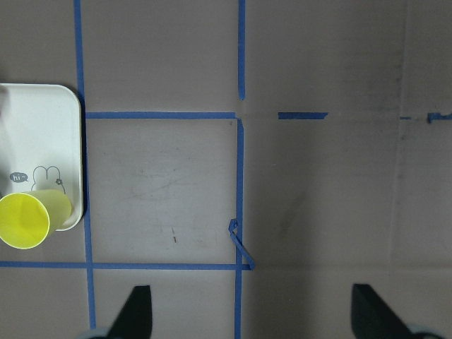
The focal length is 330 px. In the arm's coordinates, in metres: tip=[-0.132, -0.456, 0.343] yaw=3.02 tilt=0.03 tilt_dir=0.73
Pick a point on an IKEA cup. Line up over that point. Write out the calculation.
IKEA cup: at (30, 215)
Spot straight below the gripper: (240, 179)
Gap right in the picture ≈ -0.310 m
Gap up in the picture ≈ -0.046 m
Picture right, in the arm's axes = (cos(yaw), sin(yaw)) = (cos(3.02), sin(3.02)) = (-0.993, 0.121)
Picture up, in the arm's axes = (-sin(yaw), cos(yaw)) = (-0.121, -0.993)
Move = gap right × picture right + gap up × picture up = -0.310 × (-0.993, 0.121) + (-0.046) × (-0.121, -0.993) = (0.313, 0.008) m
Target = tip + move = (-0.132, -0.456) + (0.313, 0.008) = (0.181, -0.448) m
Length of the move = √(0.313² + 0.008²) = 0.313 m
Lined up before moving (within 0.02 m)? 0.313 ≥ 0.02, so no
